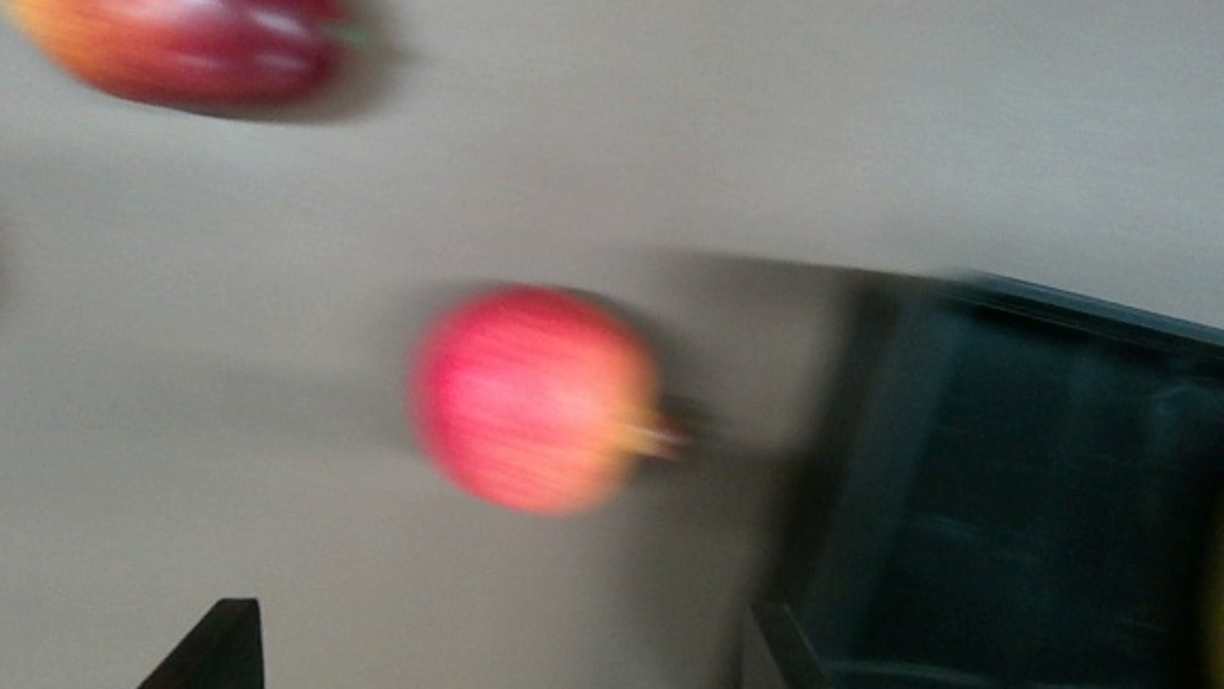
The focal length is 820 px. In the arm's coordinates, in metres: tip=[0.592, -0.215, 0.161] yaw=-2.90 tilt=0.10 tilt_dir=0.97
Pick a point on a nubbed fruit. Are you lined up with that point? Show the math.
Nubbed fruit: pixel (529, 402)
Going straight down, the gripper lands at: (544, 485)
Offset right in the picture ≈ -0.003 m
Offset up in the picture ≈ 0.028 m
Picture right, in the arm's axes = (cos(yaw), sin(yaw)) = (cos(-2.90), sin(-2.90)) = (-0.971, -0.239)
Picture up, in the arm's axes = (-sin(yaw), cos(yaw)) = (0.239, -0.971)
Move = offset right × picture right + offset up × picture up = -0.003 × (-0.971, -0.239) + 0.028 × (0.239, -0.971) = (0.010, -0.026) m
Goal = tip + move = (0.592, -0.215) + (0.010, -0.026) = (0.602, -0.241) m
Length of the move = √(0.010² + (-0.026)²) = 0.028 m
Lined up (within 0.02 m)? 0.028 ≥ 0.02, so no
